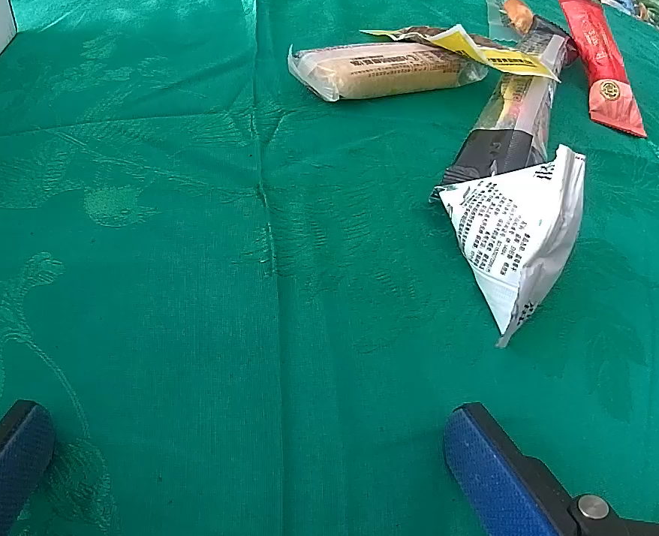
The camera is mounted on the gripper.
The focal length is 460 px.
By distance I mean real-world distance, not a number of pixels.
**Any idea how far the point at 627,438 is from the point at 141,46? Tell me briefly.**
It's about 28.2 cm.

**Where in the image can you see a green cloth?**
166,246

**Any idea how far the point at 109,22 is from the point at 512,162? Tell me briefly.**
approx 24.3 cm

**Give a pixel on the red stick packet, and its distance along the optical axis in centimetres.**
603,62, 24.6 cm

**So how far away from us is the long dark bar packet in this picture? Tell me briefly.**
Somewhere near 18.5 cm.

